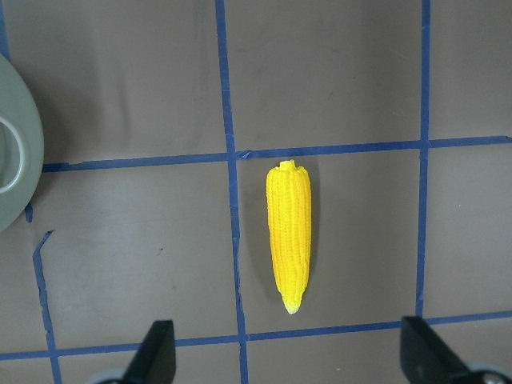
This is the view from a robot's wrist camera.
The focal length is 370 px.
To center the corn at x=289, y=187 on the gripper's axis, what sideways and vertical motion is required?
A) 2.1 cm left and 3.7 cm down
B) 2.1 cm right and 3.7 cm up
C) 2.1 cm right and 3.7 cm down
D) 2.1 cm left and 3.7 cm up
B
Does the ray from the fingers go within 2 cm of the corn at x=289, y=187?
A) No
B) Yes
A
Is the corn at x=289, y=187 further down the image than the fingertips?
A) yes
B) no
B
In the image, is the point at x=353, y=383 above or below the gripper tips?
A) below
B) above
A
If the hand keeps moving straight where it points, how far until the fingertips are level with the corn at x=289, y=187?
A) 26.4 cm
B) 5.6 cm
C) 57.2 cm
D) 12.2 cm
A
